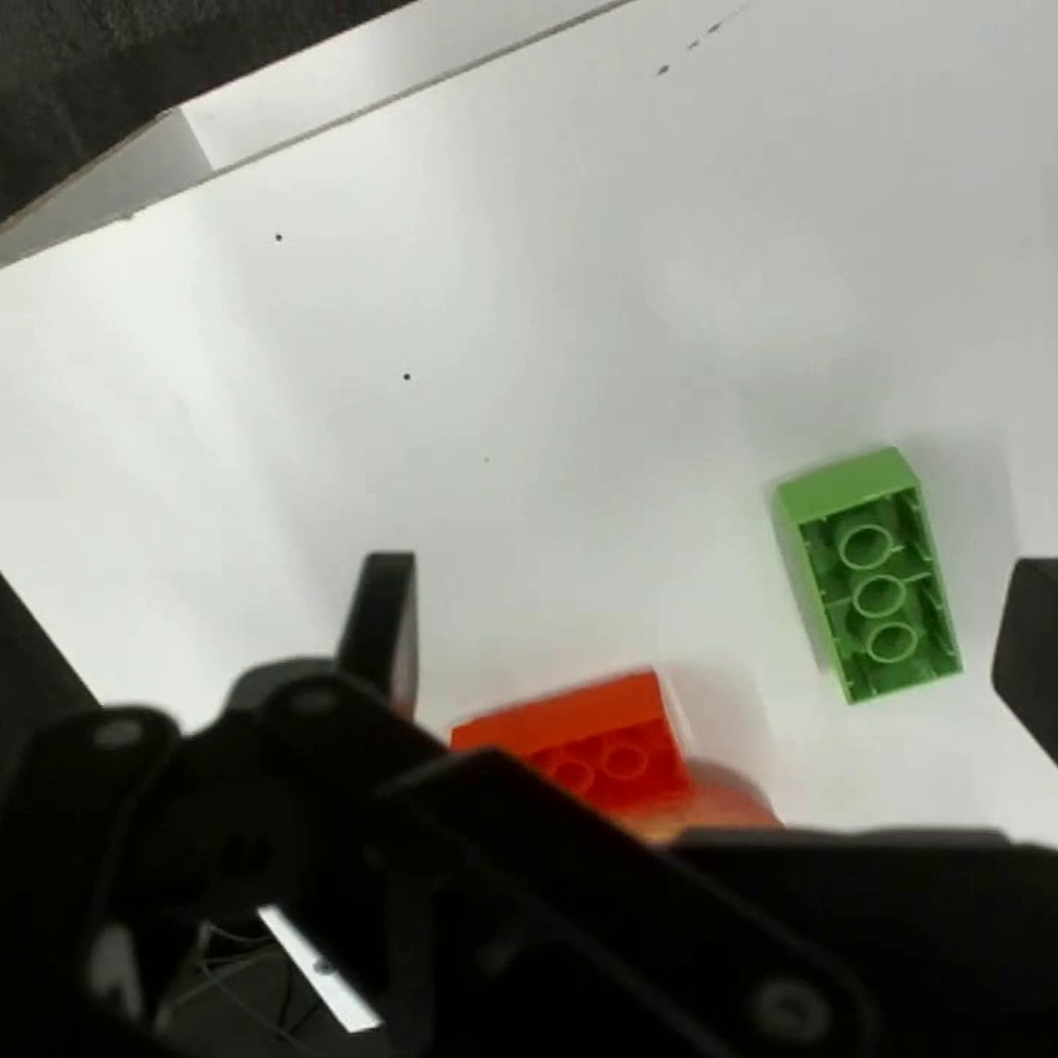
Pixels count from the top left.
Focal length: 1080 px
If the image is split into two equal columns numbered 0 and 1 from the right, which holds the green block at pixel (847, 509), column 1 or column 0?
Column 0
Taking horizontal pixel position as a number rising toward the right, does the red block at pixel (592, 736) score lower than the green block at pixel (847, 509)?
Yes
